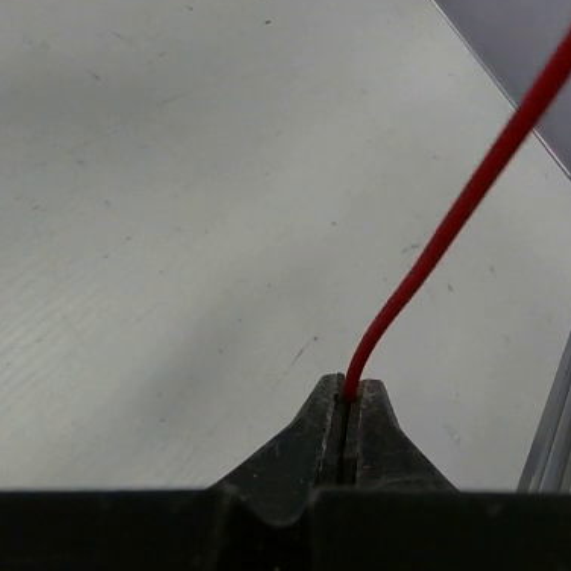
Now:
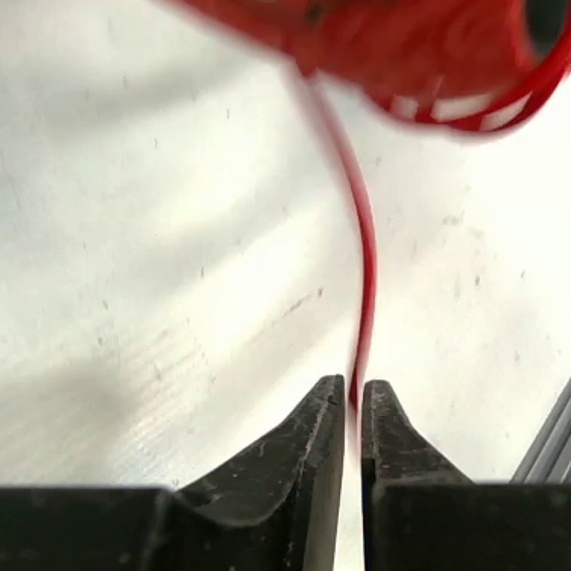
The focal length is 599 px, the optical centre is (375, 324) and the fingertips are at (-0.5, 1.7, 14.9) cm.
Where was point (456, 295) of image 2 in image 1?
[434, 303]
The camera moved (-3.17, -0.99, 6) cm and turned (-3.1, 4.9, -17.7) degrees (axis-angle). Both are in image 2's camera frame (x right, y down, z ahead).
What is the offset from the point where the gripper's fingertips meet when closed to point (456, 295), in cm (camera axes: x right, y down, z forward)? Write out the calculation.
Same point in image 1: (434, 303)
Lens distortion: small
Without the rotation = (434, 303) rotated by (3.1, -4.9, 17.7) degrees = (392, 282)
Parallax in x = 392 - 456 = -64 px
Pixels from centre = 392 - 375 = 17 px
Depth = (focal length * move right - pixels from centre * move ahead) / parallax = (599 * (-3.17) - 17 * 6) / (-64) = (-1898.83 - 102) / (-64) = -2000.83 / (-64) = 31.3 cm
Right of the camera = (x - centre x) * depth / focal length = (456 - 375) * 31.3 / 599 = 4.2 cm
Down from the camera = (y - centre y) * depth / focal length = (295 - 324) * 31.3 / 599 = -1.5 cm
Offset = (right, down, depth) - fingertips = (4.2, -1.5, 31.3) - (-0.5, 1.7, 14.9) = (4.7, -3.2, 16.4) cm
Between the fingers? no
